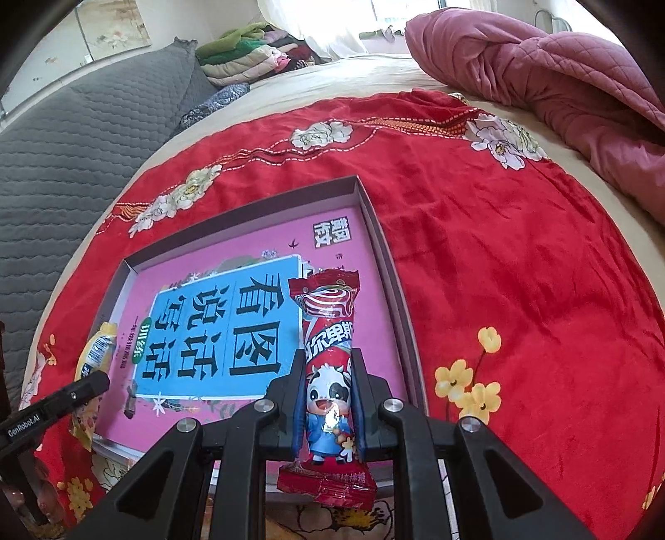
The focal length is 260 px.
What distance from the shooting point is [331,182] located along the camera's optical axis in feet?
0.69

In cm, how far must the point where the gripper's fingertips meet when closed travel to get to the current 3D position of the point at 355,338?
2.8

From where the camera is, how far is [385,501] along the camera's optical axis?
95 millimetres

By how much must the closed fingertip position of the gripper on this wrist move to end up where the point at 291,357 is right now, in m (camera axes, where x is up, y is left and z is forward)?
(-0.005, 0.025, 0.026)

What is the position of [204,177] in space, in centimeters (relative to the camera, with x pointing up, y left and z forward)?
(18.4, 20.4, 35.1)

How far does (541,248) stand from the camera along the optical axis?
0.491 ft

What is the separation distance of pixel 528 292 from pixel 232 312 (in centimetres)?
22.1

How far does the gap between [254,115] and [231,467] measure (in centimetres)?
74.0

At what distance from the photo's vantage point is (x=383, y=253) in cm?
15.6

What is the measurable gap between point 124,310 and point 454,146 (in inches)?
17.37

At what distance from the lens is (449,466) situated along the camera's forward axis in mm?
61

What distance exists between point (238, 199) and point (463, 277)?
0.828ft

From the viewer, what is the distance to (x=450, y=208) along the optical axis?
191 mm

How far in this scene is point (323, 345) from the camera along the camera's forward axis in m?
0.10

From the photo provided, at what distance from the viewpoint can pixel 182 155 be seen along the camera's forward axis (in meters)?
0.46

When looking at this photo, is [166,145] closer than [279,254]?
No

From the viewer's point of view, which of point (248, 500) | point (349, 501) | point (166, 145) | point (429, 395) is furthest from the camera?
point (166, 145)

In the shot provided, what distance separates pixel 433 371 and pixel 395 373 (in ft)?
0.07

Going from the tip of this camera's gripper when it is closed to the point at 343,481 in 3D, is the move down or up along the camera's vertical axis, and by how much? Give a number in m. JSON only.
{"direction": "down", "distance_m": 0.032}

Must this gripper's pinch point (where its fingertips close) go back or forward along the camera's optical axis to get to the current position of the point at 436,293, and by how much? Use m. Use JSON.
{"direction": "forward", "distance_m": 0.026}

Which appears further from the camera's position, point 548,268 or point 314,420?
point 548,268

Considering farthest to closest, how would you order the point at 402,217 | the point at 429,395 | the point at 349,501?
1. the point at 402,217
2. the point at 429,395
3. the point at 349,501

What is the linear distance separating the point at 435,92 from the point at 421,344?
39.0cm

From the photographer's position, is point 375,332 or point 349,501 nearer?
point 349,501

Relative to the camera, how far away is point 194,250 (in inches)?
9.81

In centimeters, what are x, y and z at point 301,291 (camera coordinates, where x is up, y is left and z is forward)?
(0.0, 1.4, 13.1)

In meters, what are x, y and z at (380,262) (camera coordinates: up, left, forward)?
(0.019, -0.034, 0.167)
